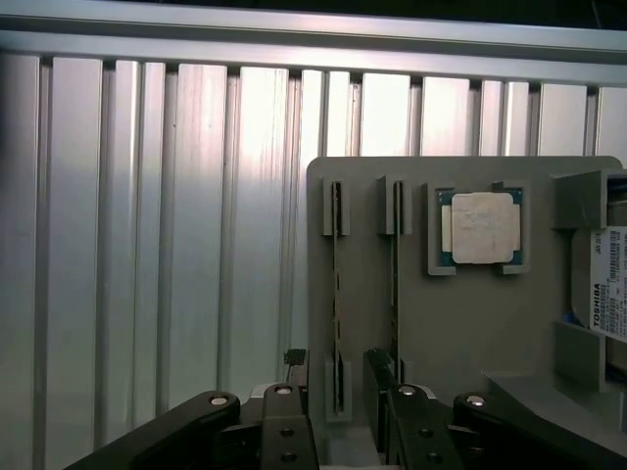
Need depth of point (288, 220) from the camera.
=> 253 mm
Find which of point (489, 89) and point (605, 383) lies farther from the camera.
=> point (489, 89)
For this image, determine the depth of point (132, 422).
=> 251 mm
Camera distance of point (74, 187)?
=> 247 mm
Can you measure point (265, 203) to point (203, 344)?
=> 101 mm
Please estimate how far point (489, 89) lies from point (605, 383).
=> 192 mm
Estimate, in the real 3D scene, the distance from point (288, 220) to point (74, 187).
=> 139 mm
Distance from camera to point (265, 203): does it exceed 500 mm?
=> no
